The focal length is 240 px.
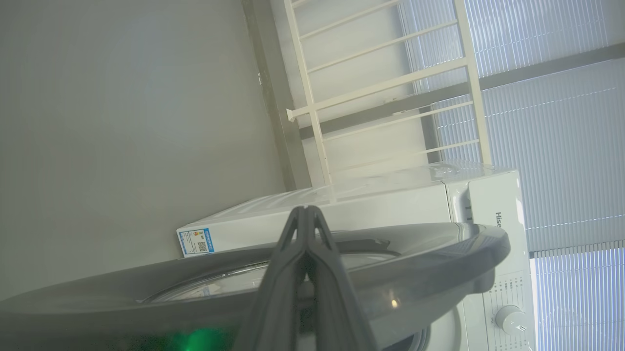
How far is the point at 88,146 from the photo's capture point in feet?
1.585

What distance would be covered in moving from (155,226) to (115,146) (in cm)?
21.2

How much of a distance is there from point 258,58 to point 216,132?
1.703 ft

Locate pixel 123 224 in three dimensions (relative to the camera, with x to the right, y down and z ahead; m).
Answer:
(-0.420, 0.118, 0.518)

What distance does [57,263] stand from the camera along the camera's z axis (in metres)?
0.400

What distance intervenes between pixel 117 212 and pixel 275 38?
1.041m

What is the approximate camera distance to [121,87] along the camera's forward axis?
0.564 metres

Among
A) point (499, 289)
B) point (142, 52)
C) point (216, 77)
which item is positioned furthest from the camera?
point (216, 77)

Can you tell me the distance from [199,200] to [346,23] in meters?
0.965

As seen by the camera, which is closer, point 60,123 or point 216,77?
point 60,123

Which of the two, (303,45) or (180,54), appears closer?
(180,54)

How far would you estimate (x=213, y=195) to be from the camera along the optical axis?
2.483 feet

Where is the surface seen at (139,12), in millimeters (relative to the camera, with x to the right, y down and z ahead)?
(-478, -440, 630)

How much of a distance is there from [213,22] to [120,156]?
2.145 ft

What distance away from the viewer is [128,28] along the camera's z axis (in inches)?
23.42

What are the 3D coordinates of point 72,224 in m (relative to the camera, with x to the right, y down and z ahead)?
(-0.456, 0.101, 0.433)

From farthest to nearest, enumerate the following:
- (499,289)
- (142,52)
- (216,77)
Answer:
(216,77), (142,52), (499,289)

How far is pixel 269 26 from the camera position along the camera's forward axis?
1152mm

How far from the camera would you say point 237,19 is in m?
1.050

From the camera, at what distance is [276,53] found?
1.168m

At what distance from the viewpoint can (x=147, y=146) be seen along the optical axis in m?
0.603

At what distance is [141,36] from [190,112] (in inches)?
9.07
